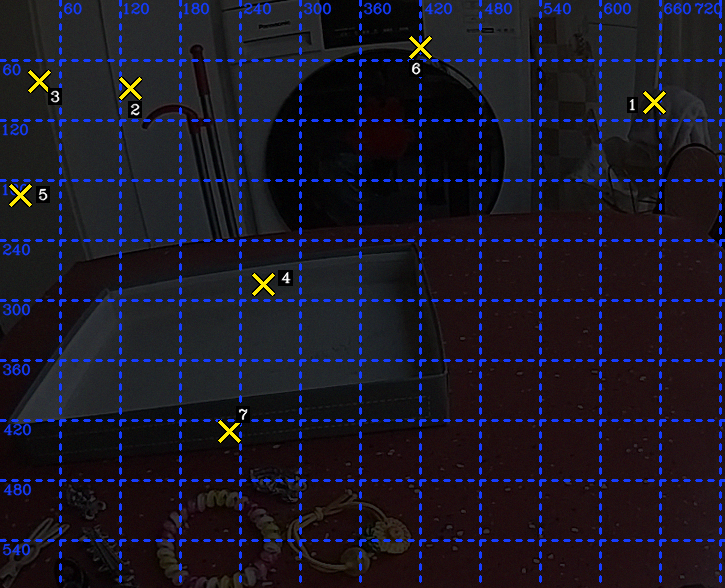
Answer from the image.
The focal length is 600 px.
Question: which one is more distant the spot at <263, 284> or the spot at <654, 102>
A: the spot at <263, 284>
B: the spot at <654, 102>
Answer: B

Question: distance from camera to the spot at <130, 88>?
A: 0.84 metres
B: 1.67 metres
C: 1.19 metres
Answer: C

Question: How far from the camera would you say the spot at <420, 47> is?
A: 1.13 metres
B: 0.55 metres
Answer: A

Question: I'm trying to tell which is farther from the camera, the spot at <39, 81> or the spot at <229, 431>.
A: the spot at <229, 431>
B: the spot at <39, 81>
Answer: B

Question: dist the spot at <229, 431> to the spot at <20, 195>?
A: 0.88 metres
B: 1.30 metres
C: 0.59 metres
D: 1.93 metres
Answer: A

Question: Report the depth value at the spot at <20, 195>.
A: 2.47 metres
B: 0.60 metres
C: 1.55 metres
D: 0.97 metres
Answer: D

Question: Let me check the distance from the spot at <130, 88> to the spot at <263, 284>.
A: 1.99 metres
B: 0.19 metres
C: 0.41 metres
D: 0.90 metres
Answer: D

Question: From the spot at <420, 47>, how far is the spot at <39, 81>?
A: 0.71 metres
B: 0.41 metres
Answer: A

